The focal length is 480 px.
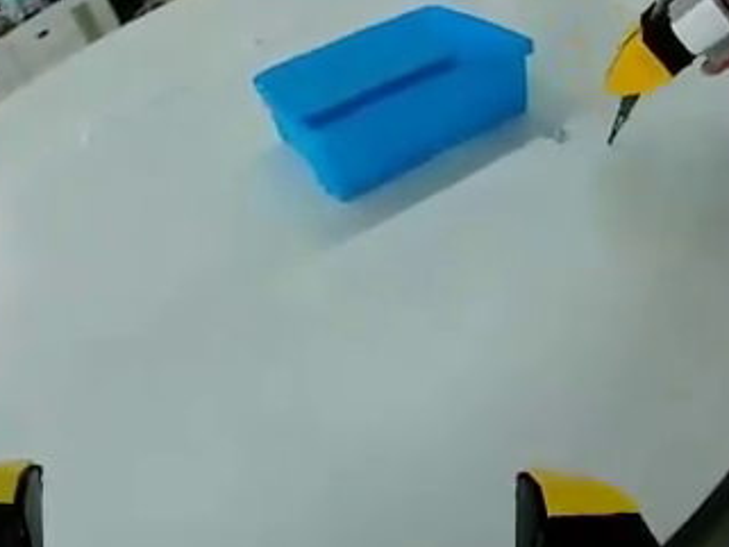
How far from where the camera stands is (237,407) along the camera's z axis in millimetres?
215

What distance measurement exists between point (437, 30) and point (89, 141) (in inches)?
15.26

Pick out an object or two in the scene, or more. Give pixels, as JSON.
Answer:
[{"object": "container", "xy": [396, 91]}]

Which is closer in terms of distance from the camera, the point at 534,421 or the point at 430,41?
the point at 534,421

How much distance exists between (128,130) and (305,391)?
1.251 feet

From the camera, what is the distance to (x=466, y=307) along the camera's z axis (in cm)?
22.6

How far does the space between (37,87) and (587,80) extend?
94.0 cm

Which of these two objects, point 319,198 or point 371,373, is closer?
point 371,373

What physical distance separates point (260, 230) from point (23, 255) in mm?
236

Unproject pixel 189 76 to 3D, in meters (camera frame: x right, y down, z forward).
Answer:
(-0.200, -0.233, 0.503)

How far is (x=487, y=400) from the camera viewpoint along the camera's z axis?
19.4cm

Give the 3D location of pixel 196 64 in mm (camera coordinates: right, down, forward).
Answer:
(-202, -259, 527)

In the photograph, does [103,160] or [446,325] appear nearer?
[446,325]

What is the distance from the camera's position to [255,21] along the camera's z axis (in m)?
0.585

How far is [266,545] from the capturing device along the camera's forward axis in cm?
16.9

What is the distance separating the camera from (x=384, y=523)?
169 millimetres

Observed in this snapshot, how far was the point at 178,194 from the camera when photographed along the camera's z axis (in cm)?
34.2

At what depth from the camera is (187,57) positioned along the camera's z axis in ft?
1.821
